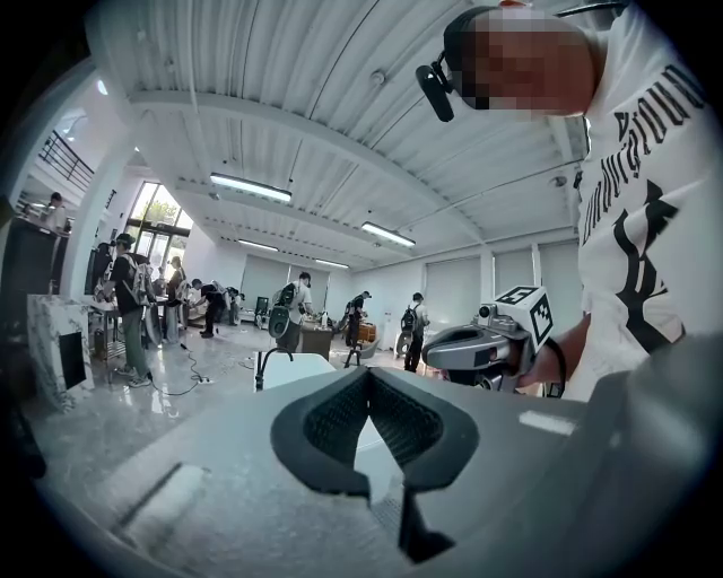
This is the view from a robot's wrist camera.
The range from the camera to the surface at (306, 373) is 1452 mm.
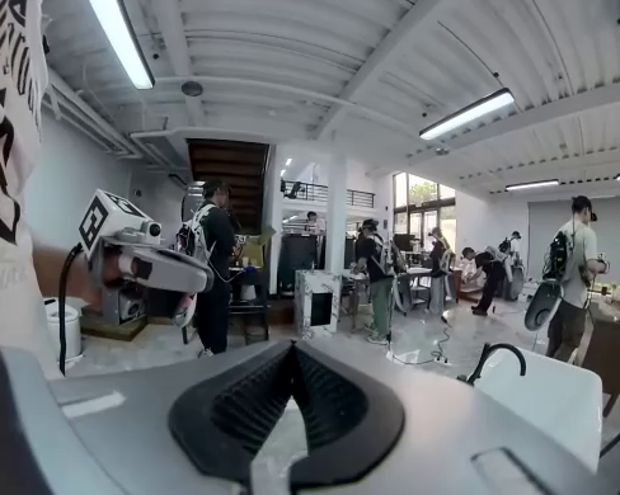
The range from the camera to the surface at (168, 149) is 2558 mm.
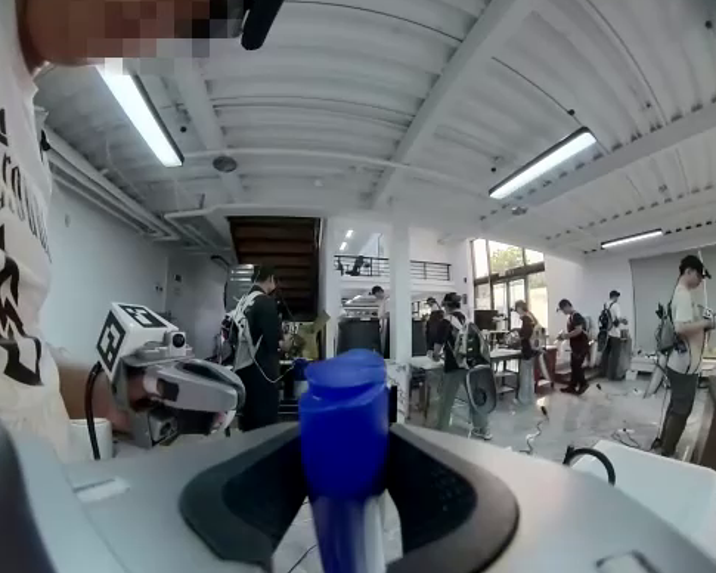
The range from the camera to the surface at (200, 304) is 4297 mm.
